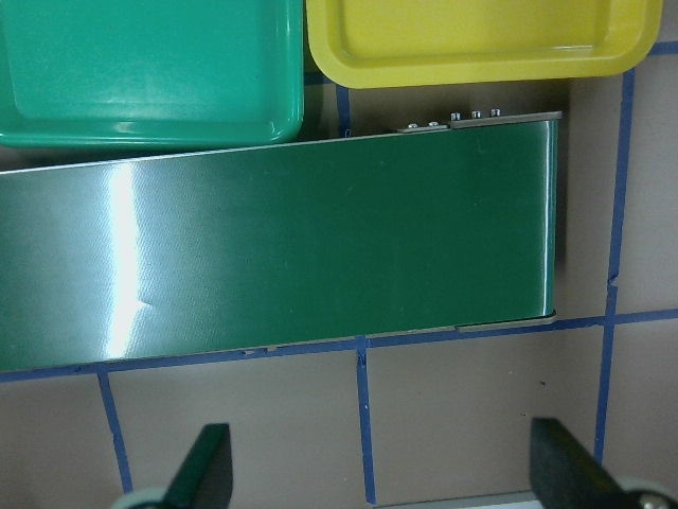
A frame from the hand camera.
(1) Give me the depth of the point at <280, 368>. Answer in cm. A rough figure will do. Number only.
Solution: 47
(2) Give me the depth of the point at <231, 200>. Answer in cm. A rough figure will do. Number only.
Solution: 35
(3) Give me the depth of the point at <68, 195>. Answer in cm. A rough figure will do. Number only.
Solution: 35
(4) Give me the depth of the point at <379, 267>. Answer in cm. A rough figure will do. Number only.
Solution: 37
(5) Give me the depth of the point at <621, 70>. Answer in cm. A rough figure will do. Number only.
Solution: 37
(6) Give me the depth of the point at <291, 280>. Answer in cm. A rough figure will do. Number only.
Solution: 37
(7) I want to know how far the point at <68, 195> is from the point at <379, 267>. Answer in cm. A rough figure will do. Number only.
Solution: 23
